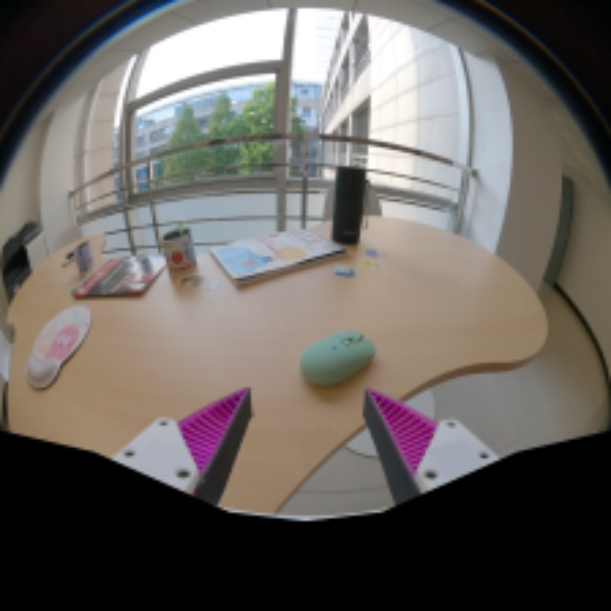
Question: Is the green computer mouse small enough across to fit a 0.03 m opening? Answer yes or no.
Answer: no

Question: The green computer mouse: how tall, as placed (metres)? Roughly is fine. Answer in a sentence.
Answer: I'd say 0.04 m.

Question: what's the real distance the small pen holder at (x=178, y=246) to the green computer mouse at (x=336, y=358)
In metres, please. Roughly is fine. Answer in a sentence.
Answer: That's roughly 0.39 m.

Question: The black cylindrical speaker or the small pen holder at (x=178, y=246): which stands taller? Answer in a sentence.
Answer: It's the black cylindrical speaker.

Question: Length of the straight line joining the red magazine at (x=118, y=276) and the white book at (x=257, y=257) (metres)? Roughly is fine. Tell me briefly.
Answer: About 0.37 m, straight-line.

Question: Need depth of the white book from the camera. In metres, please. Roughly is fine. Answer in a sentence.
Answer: It's about 0.51 m away.

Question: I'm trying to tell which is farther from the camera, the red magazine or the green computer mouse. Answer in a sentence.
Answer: The red magazine, it's more distant.

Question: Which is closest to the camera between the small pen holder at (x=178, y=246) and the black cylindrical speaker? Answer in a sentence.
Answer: The small pen holder is nearer the lens.

